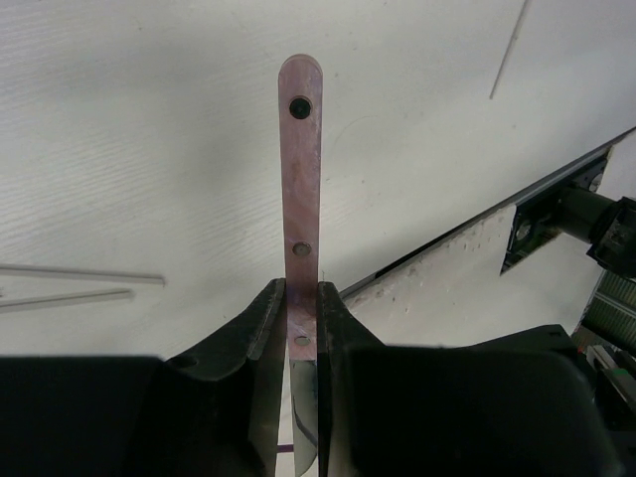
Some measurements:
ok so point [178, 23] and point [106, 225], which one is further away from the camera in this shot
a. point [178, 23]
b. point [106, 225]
b.
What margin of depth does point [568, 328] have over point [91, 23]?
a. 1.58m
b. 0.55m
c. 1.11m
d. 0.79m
d.
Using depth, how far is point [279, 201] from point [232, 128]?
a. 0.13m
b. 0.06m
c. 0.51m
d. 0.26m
b.
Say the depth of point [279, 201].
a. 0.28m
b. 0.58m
a.
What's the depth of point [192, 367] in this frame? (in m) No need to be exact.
0.04m.
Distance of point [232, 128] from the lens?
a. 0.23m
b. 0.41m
a.
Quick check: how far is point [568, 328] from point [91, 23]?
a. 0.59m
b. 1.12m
b.
